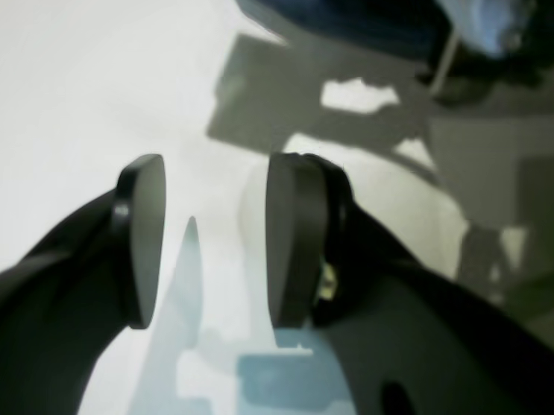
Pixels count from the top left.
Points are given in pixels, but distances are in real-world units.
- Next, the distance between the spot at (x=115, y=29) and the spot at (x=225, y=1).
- Close to 4.9 centimeters.
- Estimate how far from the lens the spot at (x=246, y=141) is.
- That's 16.4 centimeters.
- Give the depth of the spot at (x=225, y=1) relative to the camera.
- Its depth is about 17.0 centimeters.
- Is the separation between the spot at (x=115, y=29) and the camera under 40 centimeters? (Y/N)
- Y
